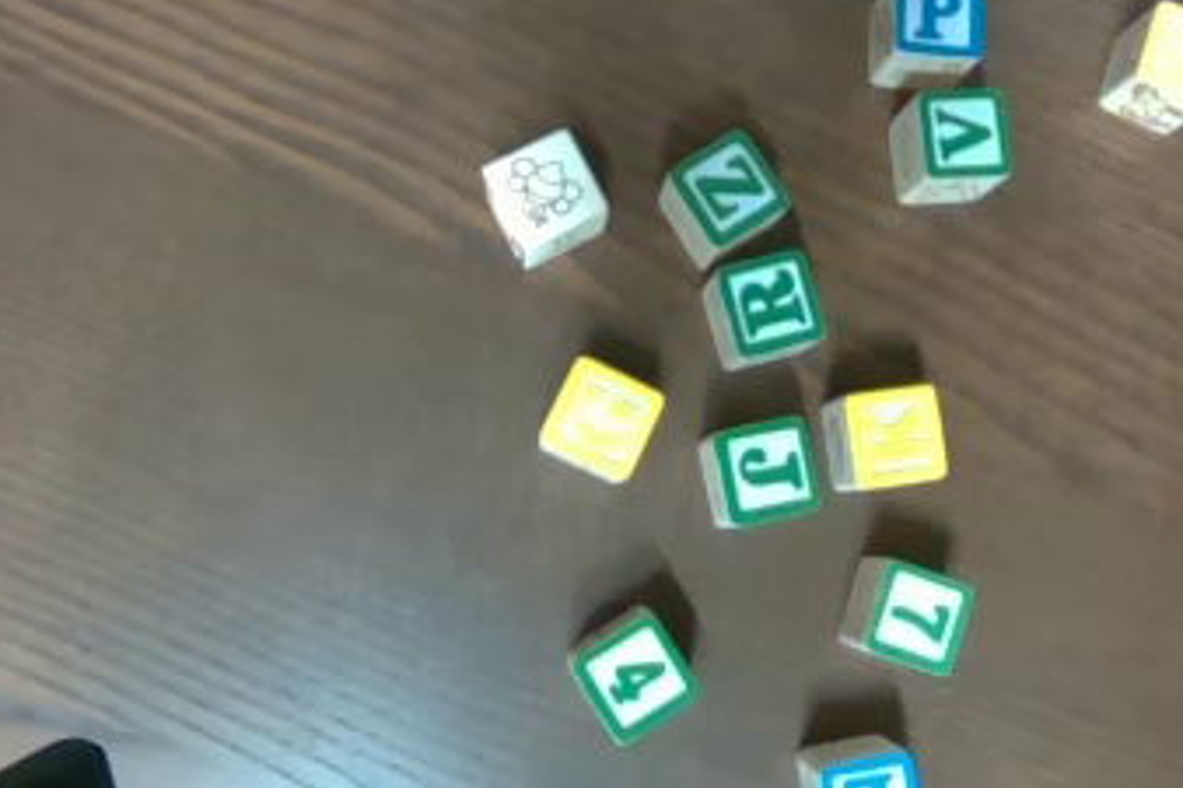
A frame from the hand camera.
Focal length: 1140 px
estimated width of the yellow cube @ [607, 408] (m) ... 0.03
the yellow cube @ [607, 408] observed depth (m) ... 0.35
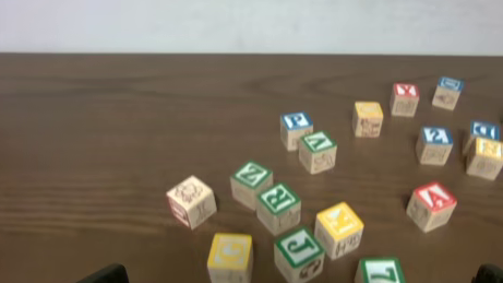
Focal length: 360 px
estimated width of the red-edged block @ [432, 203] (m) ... 0.04
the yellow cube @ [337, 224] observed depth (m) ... 0.29
